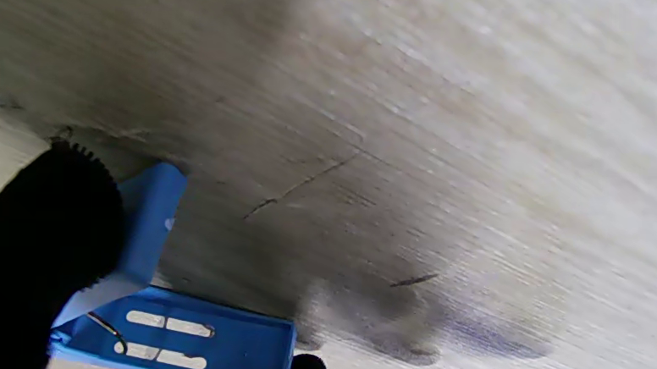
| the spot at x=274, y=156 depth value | 3.7 inches |
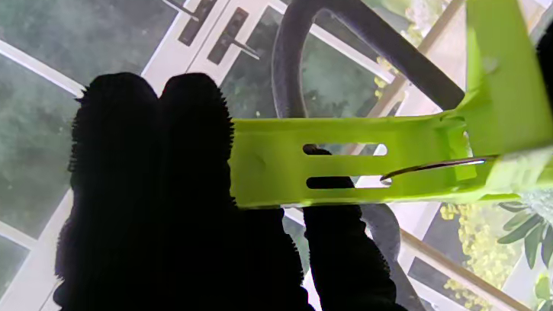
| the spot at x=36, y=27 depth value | 19.2 inches |
